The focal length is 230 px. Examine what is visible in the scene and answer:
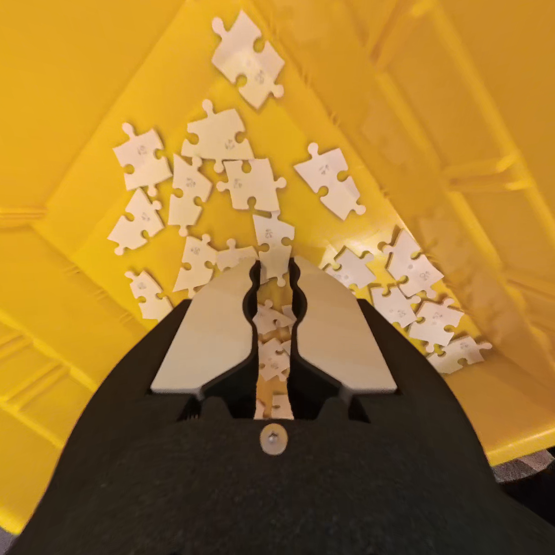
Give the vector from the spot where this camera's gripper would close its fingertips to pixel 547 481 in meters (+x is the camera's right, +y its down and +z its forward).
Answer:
(0.169, 0.137, 0.002)

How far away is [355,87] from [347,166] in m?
0.04

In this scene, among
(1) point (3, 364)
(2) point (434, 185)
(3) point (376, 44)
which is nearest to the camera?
(3) point (376, 44)

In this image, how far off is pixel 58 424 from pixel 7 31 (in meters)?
0.16

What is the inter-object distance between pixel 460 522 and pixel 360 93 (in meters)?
0.12

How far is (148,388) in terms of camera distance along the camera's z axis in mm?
62

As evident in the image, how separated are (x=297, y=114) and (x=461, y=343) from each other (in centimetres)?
17.2

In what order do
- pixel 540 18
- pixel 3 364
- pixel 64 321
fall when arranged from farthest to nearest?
1. pixel 64 321
2. pixel 3 364
3. pixel 540 18

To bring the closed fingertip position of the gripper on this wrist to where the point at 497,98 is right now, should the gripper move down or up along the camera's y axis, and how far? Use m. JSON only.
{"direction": "up", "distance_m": 0.029}

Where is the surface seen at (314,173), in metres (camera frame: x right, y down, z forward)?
(0.020, -0.056, 0.125)

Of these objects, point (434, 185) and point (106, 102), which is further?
point (106, 102)

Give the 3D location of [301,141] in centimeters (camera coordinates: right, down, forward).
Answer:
(1.3, -7.2, 12.4)

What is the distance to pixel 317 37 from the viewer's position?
8.5cm

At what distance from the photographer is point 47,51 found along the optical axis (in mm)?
89

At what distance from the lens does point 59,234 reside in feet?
0.51

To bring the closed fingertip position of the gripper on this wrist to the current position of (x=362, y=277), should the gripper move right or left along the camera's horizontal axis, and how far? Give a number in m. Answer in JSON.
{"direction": "right", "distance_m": 0.054}

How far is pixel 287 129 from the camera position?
12.2cm

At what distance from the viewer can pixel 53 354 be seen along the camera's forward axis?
0.13 meters

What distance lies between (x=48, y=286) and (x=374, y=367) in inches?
7.24

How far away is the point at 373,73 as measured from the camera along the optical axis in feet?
0.25

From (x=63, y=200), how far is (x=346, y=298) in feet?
0.59

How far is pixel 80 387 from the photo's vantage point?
0.13 metres

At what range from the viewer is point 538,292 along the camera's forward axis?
80mm

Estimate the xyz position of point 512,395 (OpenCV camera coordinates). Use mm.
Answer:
(135, 67, 133)

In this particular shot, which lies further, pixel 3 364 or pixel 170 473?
pixel 3 364

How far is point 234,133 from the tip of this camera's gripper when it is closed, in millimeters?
73

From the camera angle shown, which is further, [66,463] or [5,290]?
[5,290]
